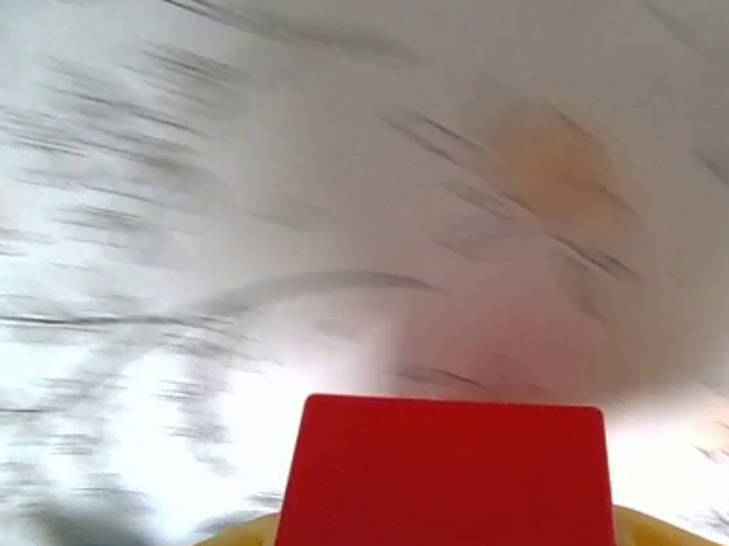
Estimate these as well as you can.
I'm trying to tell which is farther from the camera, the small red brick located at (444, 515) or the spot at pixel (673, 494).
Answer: The spot at pixel (673, 494) lies farther out.
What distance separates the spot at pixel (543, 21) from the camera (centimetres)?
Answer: The camera is 7.9 centimetres from the spot at pixel (543, 21).
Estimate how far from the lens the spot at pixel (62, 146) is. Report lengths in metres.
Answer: About 0.109 metres.
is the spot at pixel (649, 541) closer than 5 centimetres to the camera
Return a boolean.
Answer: False
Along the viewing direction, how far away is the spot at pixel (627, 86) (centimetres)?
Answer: Around 8.0 centimetres.
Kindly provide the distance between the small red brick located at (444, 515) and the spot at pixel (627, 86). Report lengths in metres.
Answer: 0.051 metres
